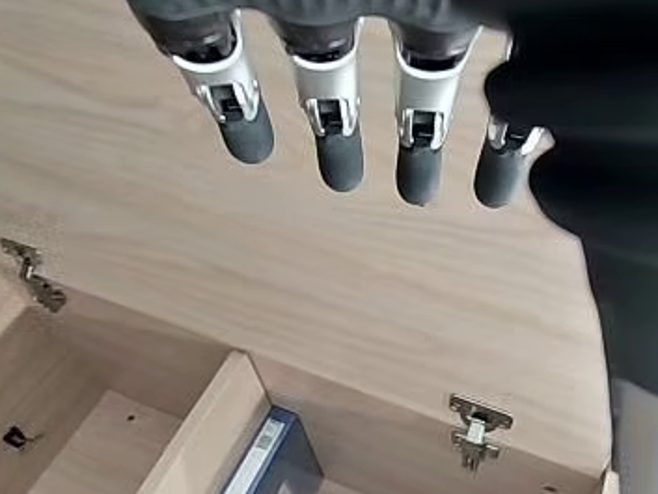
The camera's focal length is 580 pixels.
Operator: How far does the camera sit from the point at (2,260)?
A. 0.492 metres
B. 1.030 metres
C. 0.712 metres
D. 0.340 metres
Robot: C. 0.712 metres
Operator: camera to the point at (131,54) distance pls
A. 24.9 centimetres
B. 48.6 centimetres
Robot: B. 48.6 centimetres
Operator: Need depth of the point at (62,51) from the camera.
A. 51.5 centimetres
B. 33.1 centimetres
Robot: A. 51.5 centimetres
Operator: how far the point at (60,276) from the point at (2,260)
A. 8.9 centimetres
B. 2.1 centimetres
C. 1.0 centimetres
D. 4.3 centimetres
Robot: A. 8.9 centimetres
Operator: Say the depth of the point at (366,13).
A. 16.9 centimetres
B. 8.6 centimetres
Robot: B. 8.6 centimetres
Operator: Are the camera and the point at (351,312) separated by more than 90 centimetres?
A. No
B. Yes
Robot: A. No
